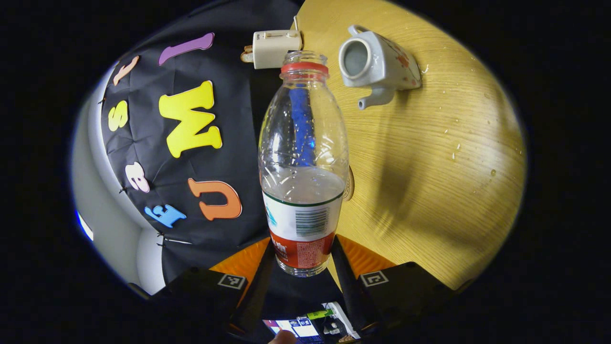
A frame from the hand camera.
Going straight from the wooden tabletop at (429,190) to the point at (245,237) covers 35.2 in.
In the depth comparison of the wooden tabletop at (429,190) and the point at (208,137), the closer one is the wooden tabletop at (429,190).
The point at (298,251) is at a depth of 4.1 in.
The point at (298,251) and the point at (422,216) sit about 5.4 in from each other.
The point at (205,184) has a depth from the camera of 23.6 in.
